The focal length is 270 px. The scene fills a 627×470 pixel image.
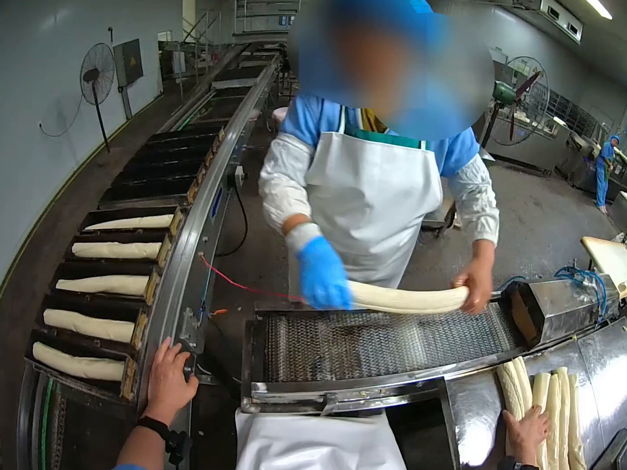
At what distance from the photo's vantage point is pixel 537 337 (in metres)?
0.512

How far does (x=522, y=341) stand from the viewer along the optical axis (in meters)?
0.563

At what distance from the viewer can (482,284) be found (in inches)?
18.38

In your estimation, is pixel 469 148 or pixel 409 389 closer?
pixel 469 148

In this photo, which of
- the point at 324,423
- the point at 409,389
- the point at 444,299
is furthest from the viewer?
the point at 409,389

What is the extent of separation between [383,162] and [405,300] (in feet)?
0.917

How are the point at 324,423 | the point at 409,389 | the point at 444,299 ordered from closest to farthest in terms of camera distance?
the point at 444,299 → the point at 324,423 → the point at 409,389

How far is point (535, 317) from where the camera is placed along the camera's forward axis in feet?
1.742

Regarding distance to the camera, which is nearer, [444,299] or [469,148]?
[444,299]

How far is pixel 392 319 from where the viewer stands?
2.050 feet

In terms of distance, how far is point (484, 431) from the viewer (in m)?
0.404

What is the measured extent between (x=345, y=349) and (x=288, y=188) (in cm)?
37.5

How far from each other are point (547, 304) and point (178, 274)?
984 mm

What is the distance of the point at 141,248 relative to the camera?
0.608 metres

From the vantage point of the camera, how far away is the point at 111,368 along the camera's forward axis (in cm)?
37.2

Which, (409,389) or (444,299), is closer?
(444,299)

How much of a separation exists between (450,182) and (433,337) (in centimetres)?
38.9

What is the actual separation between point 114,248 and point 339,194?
0.605m

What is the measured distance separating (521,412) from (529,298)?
1.061 ft

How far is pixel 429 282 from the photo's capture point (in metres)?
1.693

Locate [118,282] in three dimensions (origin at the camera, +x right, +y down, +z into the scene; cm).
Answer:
(-45.1, 10.0, 50.4)

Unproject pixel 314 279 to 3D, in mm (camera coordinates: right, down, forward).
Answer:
(2, 77, 468)

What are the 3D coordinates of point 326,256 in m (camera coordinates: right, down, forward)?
(0.023, 0.039, 0.497)
